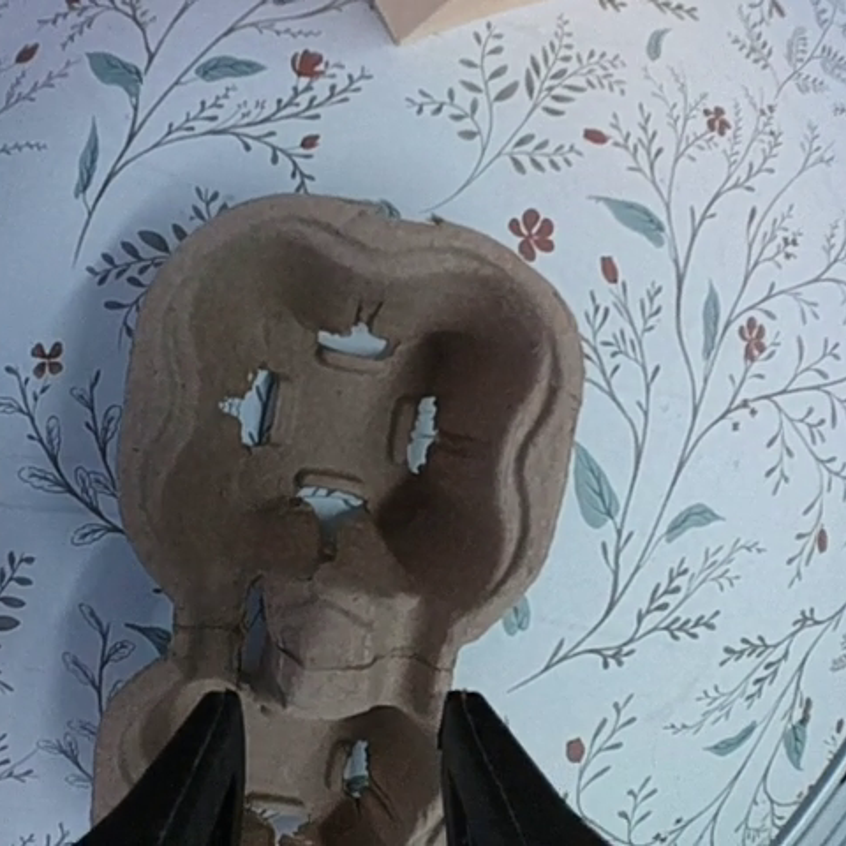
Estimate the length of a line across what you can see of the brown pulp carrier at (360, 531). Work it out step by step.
Physical span ≈ 10.1 cm
Opposite edges: (119, 495), (545, 559)
Span in the image = √((545 - 119)² + (559 - 495)²) = 431 px
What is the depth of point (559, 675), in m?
0.182
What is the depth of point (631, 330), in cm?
18.3
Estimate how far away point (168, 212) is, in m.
0.175
